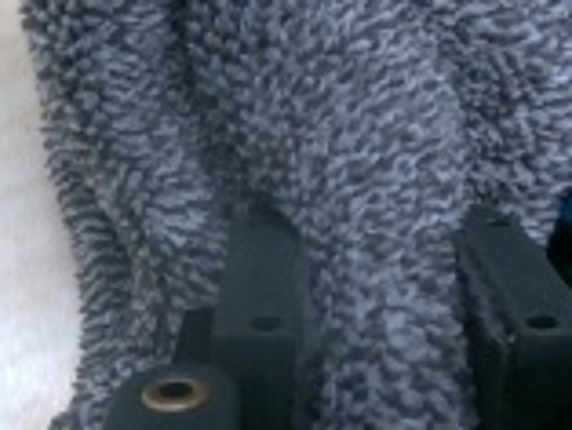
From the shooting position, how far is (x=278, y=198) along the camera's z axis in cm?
8.8

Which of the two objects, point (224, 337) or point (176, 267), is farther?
point (176, 267)

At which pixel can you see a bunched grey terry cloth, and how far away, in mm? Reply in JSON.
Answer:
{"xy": [362, 56], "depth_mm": 86}

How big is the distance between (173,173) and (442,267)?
3.2 centimetres

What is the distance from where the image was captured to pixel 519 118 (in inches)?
3.56

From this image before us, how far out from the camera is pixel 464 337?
0.261 ft

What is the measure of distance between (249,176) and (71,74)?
0.077ft

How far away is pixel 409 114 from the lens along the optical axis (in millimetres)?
85

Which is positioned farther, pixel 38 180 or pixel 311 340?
pixel 38 180

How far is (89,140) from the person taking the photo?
0.301 ft

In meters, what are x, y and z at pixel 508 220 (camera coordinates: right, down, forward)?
(0.025, 0.001, 0.088)

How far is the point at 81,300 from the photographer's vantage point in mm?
117

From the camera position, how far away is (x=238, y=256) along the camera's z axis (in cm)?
8.2

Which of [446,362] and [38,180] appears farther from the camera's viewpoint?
[38,180]

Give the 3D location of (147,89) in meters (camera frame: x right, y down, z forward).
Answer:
(-0.016, -0.014, 0.090)

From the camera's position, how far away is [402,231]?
8.3cm

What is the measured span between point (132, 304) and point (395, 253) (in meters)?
0.035
